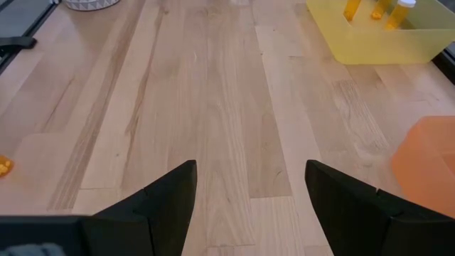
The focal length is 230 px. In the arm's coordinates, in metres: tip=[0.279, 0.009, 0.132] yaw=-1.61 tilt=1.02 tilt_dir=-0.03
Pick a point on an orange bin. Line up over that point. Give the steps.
Orange bin: pixel (424, 156)
Going straight down, the gripper lands at: (239, 240)
Error right in the picture ≈ 0.181 m
Error up in the picture ≈ 0.064 m
Picture right, in the arm's axes = (cos(yaw), sin(yaw)) = (cos(-1.61), sin(-1.61)) = (-0.039, -0.999)
Picture up, in the arm's axes = (-sin(yaw), cos(yaw)) = (0.999, -0.039)
Move = error right × picture right + error up × picture up = 0.181 × (-0.039, -0.999) + 0.064 × (0.999, -0.039) = (0.057, -0.183) m
Target = tip + move = (0.279, 0.009) + (0.057, -0.183) = (0.336, -0.174) m
Distance to move = √(0.057² + (-0.183)²) = 0.192 m
Lined up already (within 0.02 m)? 0.192 ≥ 0.02, so no
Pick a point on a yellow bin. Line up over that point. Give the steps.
Yellow bin: pixel (362, 43)
Going straight down, the gripper lands at: (239, 240)
Error right in the picture ≈ 0.196 m
Error up in the picture ≈ 0.273 m
Picture right, in the arm's axes = (cos(yaw), sin(yaw)) = (cos(-1.61), sin(-1.61)) = (-0.039, -0.999)
Picture up, in the arm's axes = (-sin(yaw), cos(yaw)) = (0.999, -0.039)
Move = error right × picture right + error up × picture up = 0.196 × (-0.039, -0.999) + 0.273 × (0.999, -0.039) = (0.265, -0.206) m
Target = tip + move = (0.279, 0.009) + (0.265, -0.206) = (0.544, -0.197) m
Distance to move = √(0.265² + (-0.206)²) = 0.336 m
Lined up already (within 0.02 m)? 0.336 ≥ 0.02, so no
